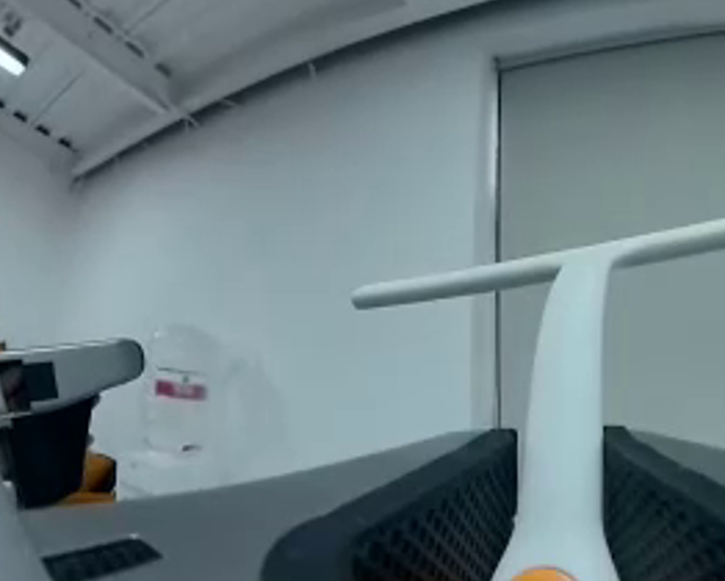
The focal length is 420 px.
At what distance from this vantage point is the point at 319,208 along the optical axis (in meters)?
1.797

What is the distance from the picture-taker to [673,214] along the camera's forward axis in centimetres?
105.1

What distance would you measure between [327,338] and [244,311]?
50.2cm

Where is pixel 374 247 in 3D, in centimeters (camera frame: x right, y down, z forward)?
(4.1, -15.2, 155.9)

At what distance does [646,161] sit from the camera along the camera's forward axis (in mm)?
1141

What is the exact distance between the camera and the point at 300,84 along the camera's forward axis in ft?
7.227

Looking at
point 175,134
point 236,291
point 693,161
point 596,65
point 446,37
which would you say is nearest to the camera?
point 693,161

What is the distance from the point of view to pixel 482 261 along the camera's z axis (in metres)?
1.352

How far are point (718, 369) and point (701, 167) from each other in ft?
2.264

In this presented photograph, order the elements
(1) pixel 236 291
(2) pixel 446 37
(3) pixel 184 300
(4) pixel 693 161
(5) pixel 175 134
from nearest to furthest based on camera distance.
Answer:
(4) pixel 693 161 → (2) pixel 446 37 → (1) pixel 236 291 → (3) pixel 184 300 → (5) pixel 175 134

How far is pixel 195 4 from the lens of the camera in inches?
79.59

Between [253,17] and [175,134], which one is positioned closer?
[253,17]

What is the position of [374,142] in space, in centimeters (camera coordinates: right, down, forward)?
(2.6, -60.0, 171.4)

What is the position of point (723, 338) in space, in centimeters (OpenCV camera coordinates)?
(99.0, 18.6, 89.3)

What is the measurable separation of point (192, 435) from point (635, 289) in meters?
1.646

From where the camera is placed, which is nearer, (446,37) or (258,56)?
(446,37)

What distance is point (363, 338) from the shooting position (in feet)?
4.890

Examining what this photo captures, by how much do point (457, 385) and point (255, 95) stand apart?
2054 mm

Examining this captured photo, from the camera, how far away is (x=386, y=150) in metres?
1.663

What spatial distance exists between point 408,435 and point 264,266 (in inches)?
38.18

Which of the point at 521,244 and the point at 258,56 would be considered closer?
the point at 521,244

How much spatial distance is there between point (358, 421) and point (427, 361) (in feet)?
1.047

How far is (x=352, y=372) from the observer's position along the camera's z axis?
148.7cm
